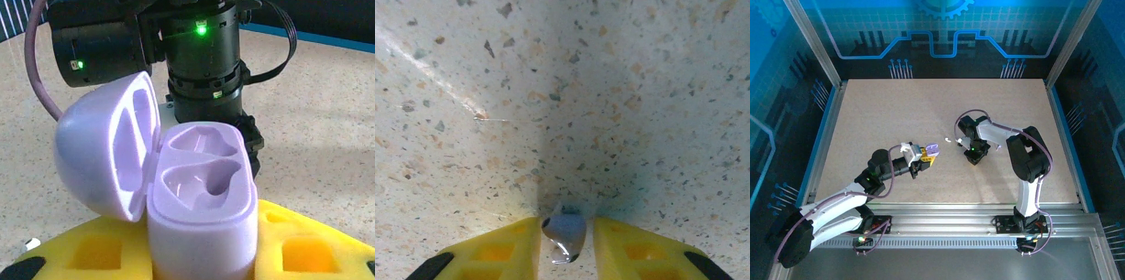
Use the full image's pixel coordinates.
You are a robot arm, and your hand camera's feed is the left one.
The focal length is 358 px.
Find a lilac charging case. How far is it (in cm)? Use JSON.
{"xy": [202, 219], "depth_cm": 5.6}
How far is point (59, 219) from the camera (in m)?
0.336
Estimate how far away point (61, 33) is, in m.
0.236
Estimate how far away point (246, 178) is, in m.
0.067
